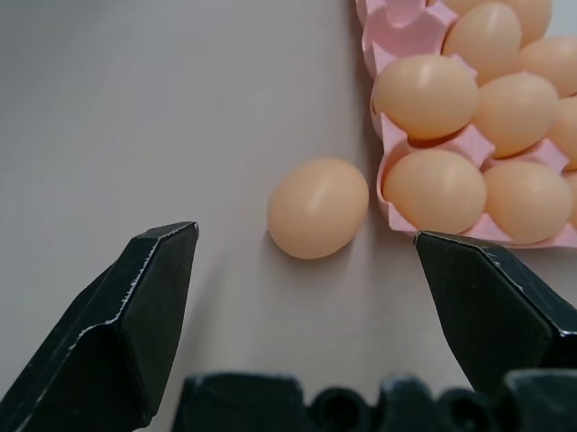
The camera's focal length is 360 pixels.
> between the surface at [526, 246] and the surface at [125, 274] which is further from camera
the surface at [526, 246]
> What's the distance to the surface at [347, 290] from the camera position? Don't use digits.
one hundred fifty-three millimetres
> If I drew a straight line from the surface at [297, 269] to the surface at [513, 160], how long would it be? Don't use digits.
one hundred twenty-three millimetres
